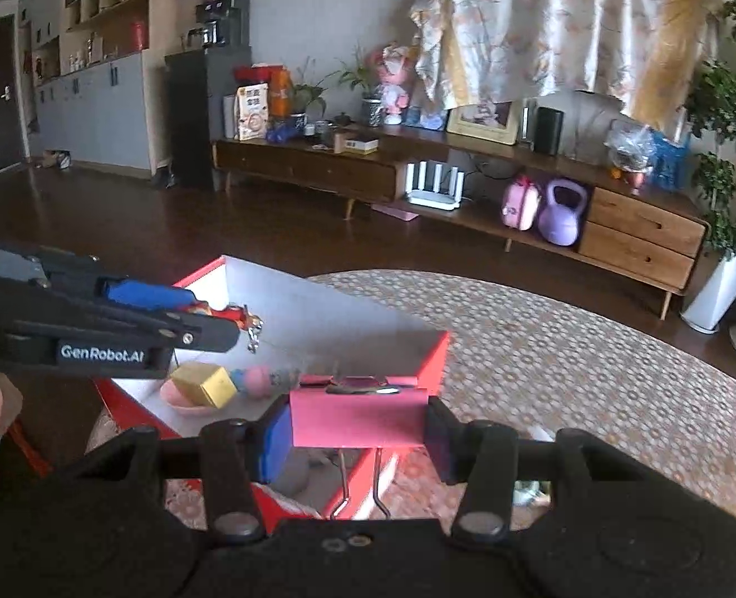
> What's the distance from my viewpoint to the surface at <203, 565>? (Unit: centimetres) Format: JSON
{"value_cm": 4.6}
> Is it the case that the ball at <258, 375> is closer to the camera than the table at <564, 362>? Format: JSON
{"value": true}
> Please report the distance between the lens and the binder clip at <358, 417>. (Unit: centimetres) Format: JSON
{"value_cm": 12.9}
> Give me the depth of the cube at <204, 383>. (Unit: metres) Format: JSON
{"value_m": 0.362}
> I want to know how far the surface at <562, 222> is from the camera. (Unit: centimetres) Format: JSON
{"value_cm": 155.0}
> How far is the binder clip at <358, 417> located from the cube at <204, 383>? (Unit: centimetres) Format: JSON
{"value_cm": 28.0}
